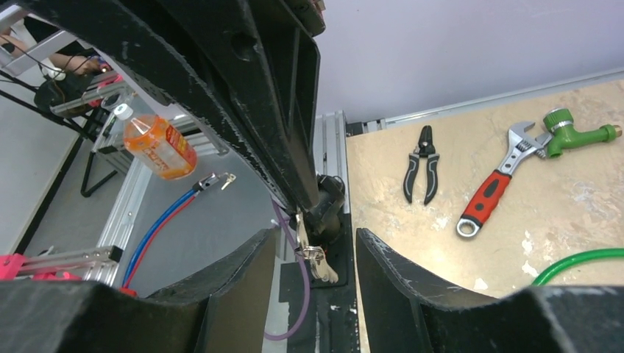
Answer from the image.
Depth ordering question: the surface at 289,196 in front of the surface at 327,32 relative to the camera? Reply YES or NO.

YES.

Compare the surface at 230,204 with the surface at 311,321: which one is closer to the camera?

The surface at 311,321.

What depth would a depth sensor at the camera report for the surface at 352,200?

59.8 cm.

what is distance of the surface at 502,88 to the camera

67.1 cm.

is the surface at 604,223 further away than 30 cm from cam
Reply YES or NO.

YES.

